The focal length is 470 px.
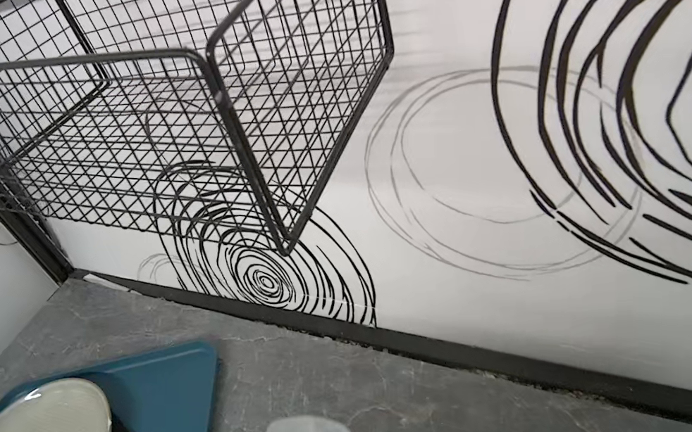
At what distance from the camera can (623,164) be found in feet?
1.075

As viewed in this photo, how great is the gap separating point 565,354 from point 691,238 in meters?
0.161

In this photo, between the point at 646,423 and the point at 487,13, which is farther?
the point at 646,423

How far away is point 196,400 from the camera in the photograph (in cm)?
50.9

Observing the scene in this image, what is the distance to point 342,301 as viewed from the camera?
1.818 ft

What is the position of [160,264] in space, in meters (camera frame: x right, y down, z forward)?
(-0.275, 0.067, 0.672)

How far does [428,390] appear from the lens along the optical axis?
46.0 centimetres

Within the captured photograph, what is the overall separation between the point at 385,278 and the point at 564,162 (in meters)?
0.216

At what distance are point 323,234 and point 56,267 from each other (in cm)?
54.7

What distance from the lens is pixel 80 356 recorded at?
1.990 feet

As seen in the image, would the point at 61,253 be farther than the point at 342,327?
Yes

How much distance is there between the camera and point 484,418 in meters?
0.431

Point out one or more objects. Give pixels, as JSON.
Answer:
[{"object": "wire basket", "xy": [158, 89]}]

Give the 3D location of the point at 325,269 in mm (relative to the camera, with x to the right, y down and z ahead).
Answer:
(-25, 56, 532)

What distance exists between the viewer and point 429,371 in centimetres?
47.4

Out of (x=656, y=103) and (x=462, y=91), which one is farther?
(x=462, y=91)

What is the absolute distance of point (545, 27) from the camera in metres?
0.290

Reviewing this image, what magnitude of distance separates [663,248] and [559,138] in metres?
0.109
